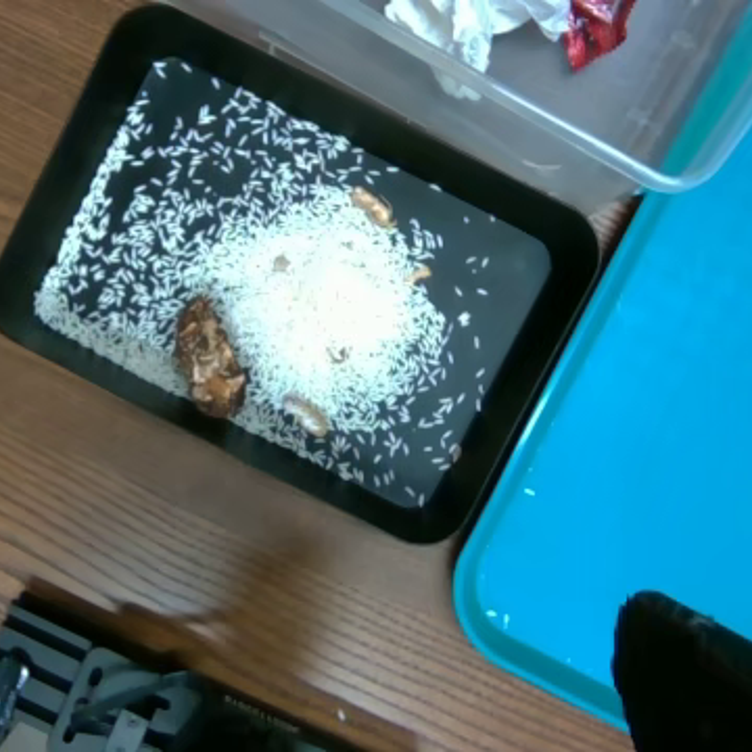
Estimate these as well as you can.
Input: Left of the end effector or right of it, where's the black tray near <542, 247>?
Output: right
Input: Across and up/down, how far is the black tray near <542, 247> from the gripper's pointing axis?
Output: right by 135mm and down by 26mm
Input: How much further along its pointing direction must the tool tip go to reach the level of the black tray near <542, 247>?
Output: 293mm
